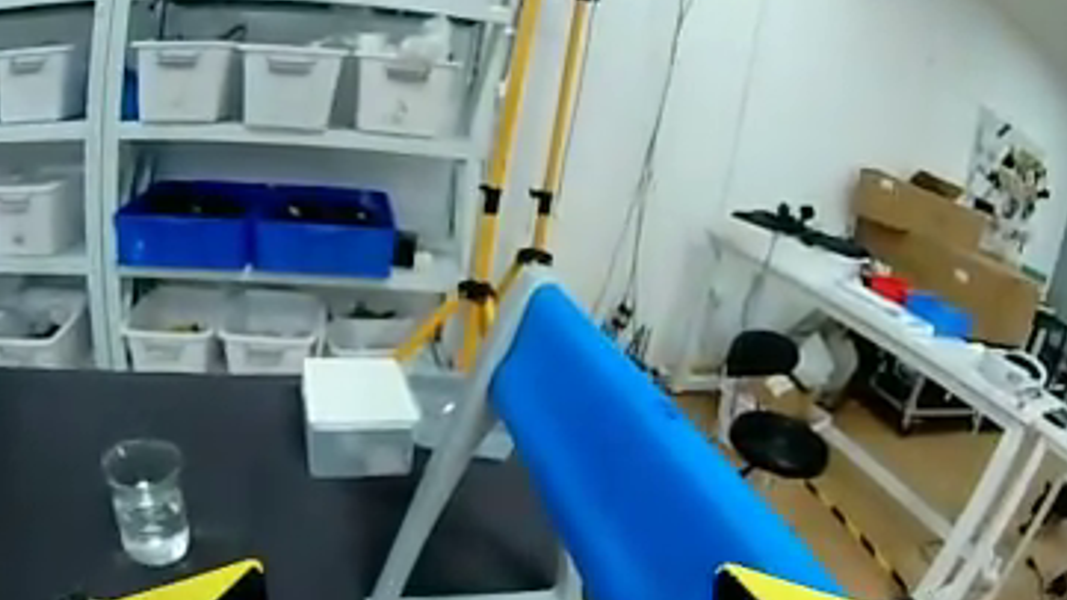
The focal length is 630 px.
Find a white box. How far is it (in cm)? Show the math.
Location: (359, 418)
Opposite edges: (305, 416), (421, 416)
Span in the image = 421 − 305 = 116 px
True span ≈ 10.7 cm
Distance = focal length × true span / span in the image = 630 × 10.7 / 116 = 58.1 cm
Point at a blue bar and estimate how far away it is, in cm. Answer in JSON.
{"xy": [607, 506], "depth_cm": 21.4}
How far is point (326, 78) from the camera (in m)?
1.514
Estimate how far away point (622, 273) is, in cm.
269.1
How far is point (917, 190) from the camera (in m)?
2.557
